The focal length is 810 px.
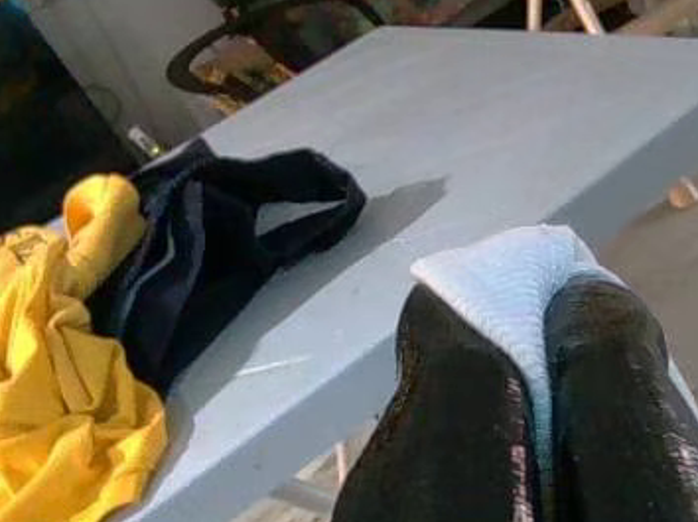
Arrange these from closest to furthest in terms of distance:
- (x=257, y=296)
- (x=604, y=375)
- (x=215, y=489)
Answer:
(x=604, y=375) → (x=215, y=489) → (x=257, y=296)

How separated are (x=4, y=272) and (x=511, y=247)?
0.586m

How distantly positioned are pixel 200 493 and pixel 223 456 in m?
0.025

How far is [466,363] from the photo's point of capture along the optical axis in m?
0.071

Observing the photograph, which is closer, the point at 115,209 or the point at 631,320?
the point at 631,320

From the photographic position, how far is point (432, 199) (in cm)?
61.4

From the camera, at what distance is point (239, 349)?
0.570 meters

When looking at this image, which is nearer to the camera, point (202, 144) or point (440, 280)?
point (440, 280)

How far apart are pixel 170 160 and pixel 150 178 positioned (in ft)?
0.252

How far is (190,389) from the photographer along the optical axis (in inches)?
22.06

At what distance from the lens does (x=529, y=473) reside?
6.1 cm

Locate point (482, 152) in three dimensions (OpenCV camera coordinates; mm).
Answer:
(108, -88, 643)

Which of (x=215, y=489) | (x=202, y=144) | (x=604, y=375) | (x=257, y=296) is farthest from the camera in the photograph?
(x=202, y=144)

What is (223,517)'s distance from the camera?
0.485 m

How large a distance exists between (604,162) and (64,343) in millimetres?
369

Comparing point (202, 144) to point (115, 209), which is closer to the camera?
point (115, 209)

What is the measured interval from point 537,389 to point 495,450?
0.037 feet

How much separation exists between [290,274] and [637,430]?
57.0 centimetres

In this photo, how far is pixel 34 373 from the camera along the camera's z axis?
519 millimetres

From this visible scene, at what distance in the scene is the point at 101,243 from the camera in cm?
58.3

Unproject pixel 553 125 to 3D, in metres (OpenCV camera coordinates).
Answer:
(0.162, -0.108, 0.622)

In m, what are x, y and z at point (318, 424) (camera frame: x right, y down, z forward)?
(-0.018, 0.099, 0.491)

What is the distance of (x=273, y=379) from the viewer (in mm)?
518
